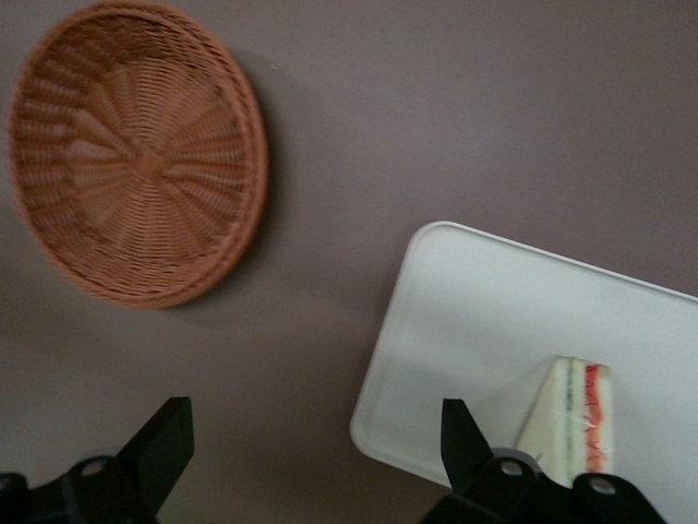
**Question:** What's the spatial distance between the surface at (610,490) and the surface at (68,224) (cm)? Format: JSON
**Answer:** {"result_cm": 53.7}

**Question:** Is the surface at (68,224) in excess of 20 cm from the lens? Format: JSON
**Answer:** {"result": true}

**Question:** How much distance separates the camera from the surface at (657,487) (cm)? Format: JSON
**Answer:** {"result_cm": 41.1}

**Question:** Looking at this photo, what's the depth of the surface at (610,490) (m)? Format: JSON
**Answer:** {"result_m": 0.092}

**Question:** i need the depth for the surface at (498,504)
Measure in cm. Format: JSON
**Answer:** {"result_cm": 8.9}

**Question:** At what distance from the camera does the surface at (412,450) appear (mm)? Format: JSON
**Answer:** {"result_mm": 454}

